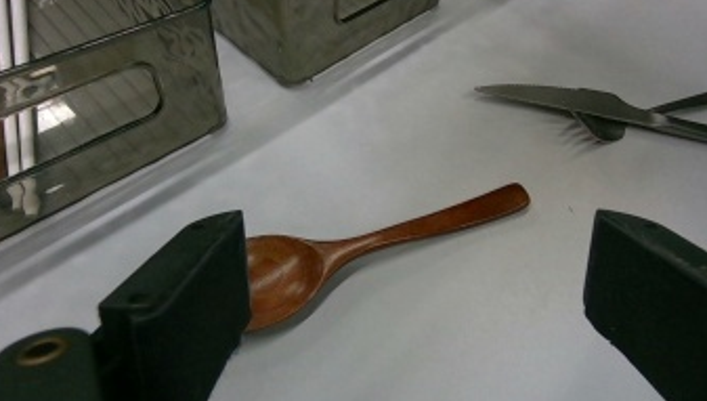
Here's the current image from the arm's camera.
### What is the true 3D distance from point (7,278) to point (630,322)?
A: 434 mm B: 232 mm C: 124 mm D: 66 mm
B

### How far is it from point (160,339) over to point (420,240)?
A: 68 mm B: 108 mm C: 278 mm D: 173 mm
D

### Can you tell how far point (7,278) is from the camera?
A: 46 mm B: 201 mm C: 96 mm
B

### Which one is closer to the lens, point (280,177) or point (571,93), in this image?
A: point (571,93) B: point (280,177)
B

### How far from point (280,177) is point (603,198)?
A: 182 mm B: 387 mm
A

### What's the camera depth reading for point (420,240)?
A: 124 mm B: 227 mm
B

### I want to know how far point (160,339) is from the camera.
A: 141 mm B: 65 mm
B

